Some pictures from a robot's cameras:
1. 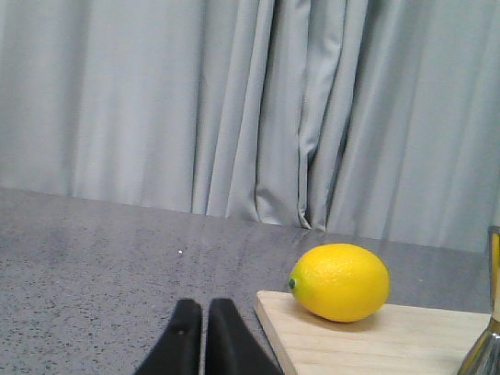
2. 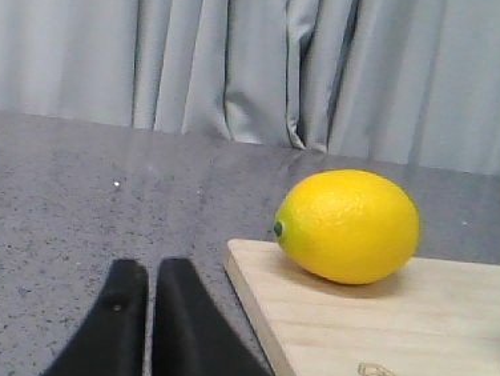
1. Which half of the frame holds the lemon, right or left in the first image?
right
